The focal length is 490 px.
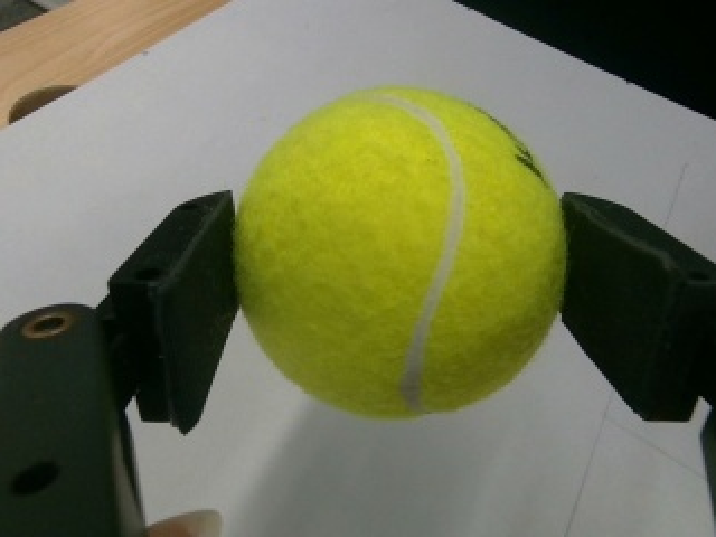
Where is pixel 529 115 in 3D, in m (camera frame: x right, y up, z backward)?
(0.106, 0.095, -0.299)

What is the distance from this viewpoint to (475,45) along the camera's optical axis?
13.21 inches

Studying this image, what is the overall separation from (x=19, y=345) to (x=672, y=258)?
9.6 centimetres

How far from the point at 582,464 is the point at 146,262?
0.17m

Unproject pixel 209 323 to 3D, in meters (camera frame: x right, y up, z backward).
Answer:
(-0.026, -0.009, -0.084)

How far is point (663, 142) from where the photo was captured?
30.2cm

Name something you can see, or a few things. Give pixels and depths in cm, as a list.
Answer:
- tennis ball (401, 247): 6.5 cm

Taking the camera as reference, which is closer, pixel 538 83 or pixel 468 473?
pixel 468 473

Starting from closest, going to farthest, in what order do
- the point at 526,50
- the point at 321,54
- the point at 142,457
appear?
1. the point at 142,457
2. the point at 321,54
3. the point at 526,50

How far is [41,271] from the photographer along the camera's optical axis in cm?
19.7

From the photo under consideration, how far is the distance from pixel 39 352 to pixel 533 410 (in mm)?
173

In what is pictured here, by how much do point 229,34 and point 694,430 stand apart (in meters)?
0.33

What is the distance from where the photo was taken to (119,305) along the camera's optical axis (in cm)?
7.0

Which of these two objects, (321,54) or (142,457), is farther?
(321,54)

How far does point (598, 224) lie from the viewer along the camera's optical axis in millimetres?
87

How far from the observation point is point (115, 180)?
0.23m

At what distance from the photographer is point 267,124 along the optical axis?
26.2 cm

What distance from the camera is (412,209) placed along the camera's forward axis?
6.6cm
